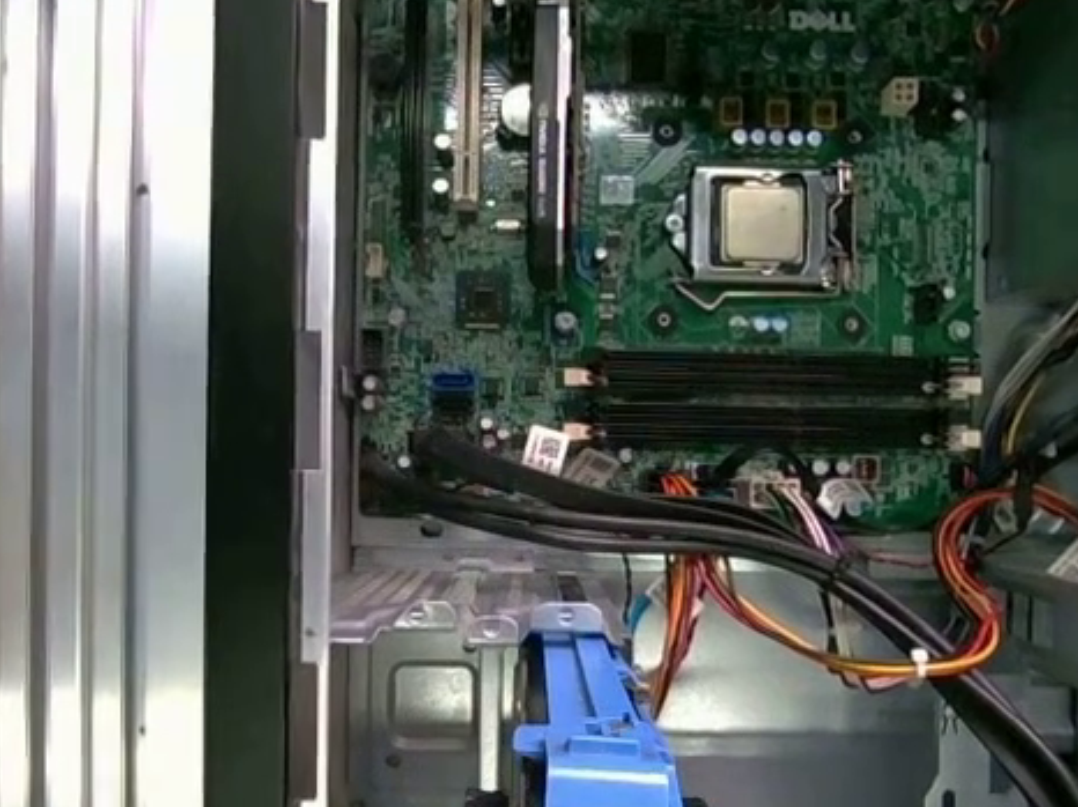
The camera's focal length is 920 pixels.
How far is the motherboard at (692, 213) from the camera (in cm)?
36.4
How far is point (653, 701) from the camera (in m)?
0.307
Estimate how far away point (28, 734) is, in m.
0.377
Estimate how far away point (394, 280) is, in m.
0.356
